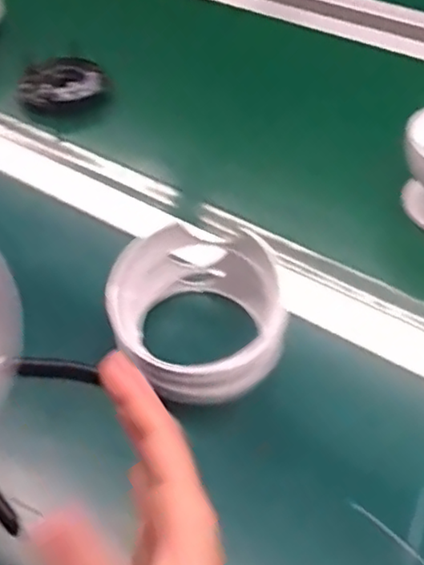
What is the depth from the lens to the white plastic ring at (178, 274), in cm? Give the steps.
Edge pixels: (106, 313), (287, 313)
Actual size across the line of sight ≈ 13.0 cm
Apparent size = 287 - 106 = 181 px
Focal length ≈ 630 px
Distance from the camera = focal length · actual size / apparent size = 630 · 13.0 / 181 = 45.2 cm
